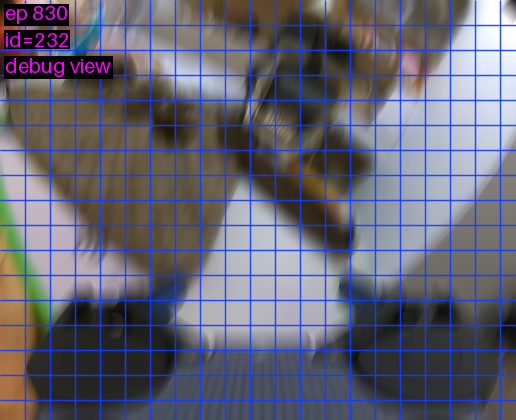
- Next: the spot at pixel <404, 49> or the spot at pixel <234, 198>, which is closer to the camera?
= spot at pixel <234, 198>
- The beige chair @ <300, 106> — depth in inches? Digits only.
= 46.9
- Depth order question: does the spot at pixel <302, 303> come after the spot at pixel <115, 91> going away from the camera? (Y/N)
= N
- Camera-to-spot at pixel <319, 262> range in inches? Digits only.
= 14.3
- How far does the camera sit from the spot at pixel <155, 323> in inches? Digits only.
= 2.5
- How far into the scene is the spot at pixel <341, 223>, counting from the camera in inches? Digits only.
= 16.2
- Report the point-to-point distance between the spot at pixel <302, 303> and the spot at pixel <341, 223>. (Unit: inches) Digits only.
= 7.4
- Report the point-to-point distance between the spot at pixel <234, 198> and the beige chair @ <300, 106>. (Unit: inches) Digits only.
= 40.9
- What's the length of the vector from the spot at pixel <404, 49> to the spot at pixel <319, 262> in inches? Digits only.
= 82.3
